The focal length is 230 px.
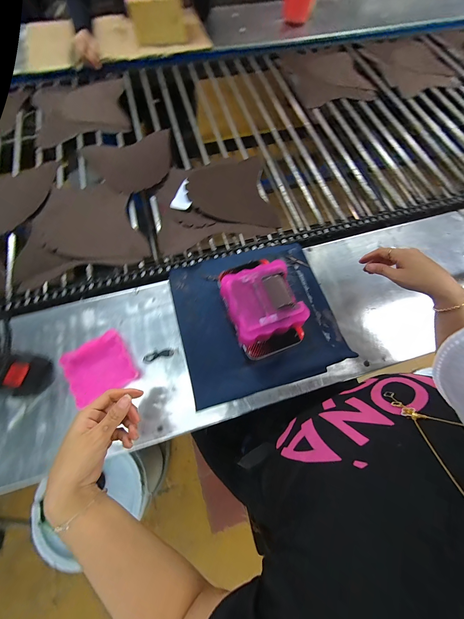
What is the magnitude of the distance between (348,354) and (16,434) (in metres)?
0.584

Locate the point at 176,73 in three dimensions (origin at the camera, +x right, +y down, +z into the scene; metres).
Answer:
(-0.193, -0.816, 0.798)

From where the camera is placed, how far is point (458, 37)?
88.8 cm

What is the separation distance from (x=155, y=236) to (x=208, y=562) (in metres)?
1.204

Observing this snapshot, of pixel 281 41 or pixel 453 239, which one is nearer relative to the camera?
pixel 453 239

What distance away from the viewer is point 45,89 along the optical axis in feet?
2.427

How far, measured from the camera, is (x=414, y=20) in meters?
0.931

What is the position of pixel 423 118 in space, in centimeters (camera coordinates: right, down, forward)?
(62.7, -62.4, 75.8)

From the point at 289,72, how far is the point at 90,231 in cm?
89.5

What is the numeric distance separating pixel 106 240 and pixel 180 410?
417mm

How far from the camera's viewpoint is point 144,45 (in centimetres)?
78.8

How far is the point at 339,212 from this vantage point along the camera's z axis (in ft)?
1.956

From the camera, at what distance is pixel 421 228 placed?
1.858ft

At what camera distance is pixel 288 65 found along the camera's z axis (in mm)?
827

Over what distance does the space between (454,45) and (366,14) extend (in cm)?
41.8

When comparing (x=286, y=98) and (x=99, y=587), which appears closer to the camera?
(x=99, y=587)

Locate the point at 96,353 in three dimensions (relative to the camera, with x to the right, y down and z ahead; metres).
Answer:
(-0.255, 0.083, 0.435)

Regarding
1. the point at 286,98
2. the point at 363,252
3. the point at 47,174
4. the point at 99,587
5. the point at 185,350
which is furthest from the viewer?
the point at 286,98

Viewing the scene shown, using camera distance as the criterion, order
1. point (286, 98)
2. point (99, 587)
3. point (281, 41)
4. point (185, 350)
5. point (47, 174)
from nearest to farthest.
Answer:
1. point (99, 587)
2. point (185, 350)
3. point (47, 174)
4. point (286, 98)
5. point (281, 41)

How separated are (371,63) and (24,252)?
4.246ft

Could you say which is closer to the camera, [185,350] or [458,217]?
[185,350]

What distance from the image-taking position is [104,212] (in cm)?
56.6

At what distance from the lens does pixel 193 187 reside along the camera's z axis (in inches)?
23.18
